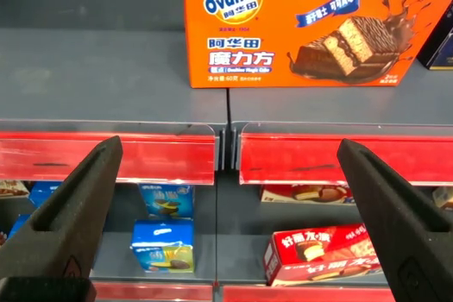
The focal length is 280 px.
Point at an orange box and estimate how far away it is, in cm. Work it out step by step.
Pixel: (263, 43)
Endpoints: (187, 44), (423, 44)
Apparent span = 423 - 187 = 236 px
Real span ≈ 17.4 cm
Depth = focal length * real span / apparent span = 280 * 17.4 / 236 = 20.6 cm
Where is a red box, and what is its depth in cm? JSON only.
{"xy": [323, 254], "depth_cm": 45.3}
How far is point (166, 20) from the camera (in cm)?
30.4
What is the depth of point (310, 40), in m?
0.204
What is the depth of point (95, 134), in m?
0.210
